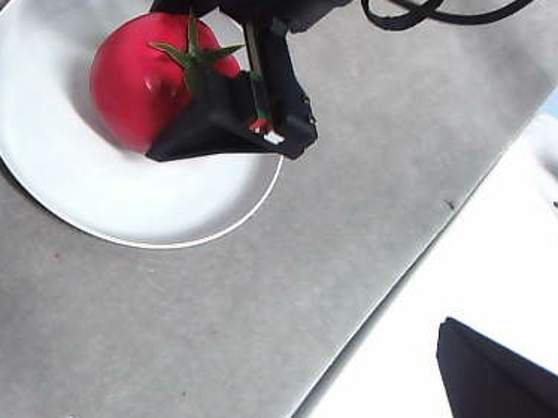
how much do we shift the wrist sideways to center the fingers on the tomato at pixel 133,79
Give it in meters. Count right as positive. -0.030
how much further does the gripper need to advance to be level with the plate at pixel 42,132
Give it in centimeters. 26.1
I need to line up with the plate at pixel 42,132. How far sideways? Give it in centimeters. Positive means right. -8.4
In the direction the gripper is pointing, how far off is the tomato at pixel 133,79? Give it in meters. 0.245
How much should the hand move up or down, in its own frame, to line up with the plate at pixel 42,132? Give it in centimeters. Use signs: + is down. 3.9
